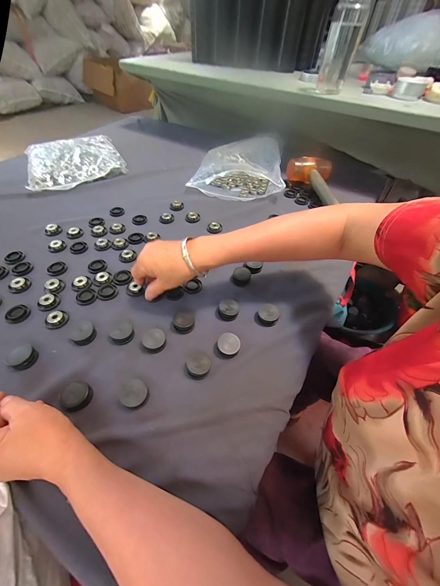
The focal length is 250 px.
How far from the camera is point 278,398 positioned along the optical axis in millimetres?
322

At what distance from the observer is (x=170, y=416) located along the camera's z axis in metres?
0.30

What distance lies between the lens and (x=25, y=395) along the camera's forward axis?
314 millimetres

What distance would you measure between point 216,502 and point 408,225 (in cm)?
34.2

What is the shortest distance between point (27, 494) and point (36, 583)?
0.417 ft

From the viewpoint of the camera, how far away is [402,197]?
0.86 meters

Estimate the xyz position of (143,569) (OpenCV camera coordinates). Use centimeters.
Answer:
(-6.0, 21.6, 19.3)

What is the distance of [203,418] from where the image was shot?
298mm

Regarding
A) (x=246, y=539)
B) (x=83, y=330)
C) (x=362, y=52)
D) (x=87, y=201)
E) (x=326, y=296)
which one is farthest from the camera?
(x=362, y=52)

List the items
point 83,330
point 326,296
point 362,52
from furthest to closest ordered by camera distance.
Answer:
point 362,52 → point 326,296 → point 83,330

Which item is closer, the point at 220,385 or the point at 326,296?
the point at 220,385

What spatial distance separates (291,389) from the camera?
333 mm

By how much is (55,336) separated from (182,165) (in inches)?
24.31

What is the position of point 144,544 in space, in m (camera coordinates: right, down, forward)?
(-0.062, 0.205, 0.202)

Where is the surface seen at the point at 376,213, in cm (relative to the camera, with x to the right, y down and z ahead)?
(19.4, -9.9, 30.5)

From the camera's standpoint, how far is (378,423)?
0.753 ft

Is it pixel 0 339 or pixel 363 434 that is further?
pixel 0 339

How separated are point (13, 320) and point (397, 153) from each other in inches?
35.75

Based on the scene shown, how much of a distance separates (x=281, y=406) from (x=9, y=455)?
28.5cm

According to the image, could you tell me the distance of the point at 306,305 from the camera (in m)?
0.42

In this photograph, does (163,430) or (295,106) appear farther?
(295,106)

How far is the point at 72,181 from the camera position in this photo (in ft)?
2.07

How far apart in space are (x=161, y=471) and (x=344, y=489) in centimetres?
19.2
